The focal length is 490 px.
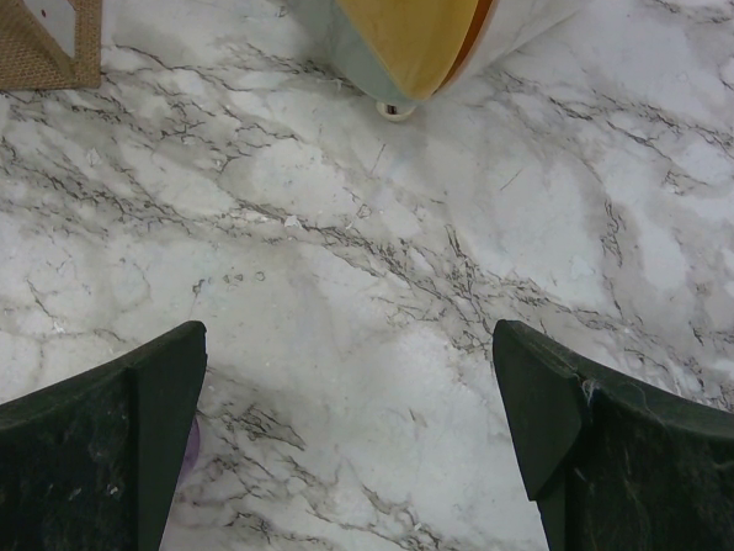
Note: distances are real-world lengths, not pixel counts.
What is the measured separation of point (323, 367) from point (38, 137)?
8.47 inches

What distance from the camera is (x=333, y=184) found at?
0.292 meters

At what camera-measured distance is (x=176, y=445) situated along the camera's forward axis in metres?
0.125

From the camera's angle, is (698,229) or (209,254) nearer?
(209,254)

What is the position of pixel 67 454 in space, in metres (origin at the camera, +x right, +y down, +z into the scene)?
(-0.049, 0.029, 0.079)

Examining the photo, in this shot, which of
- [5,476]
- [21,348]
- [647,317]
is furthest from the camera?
[647,317]

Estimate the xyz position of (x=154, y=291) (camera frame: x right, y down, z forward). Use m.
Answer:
(-0.122, 0.009, 0.279)

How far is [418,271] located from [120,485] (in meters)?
0.214

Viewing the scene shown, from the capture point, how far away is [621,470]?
77mm

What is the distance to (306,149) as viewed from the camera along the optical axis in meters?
0.293

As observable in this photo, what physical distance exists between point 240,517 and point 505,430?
0.159m

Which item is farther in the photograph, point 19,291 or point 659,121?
point 659,121

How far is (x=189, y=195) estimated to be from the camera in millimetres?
286

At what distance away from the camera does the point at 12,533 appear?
68mm

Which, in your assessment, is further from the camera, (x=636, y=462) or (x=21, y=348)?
(x=21, y=348)

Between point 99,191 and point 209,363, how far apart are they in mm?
120

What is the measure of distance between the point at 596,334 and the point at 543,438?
0.688 feet

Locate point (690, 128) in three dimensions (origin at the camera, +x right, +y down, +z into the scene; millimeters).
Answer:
(211, -96, 310)

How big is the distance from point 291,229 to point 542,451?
208mm

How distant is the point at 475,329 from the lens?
0.949ft

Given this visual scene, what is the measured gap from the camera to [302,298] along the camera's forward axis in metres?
0.284

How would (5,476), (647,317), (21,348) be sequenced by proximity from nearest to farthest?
(5,476), (21,348), (647,317)

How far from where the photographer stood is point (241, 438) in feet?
0.903
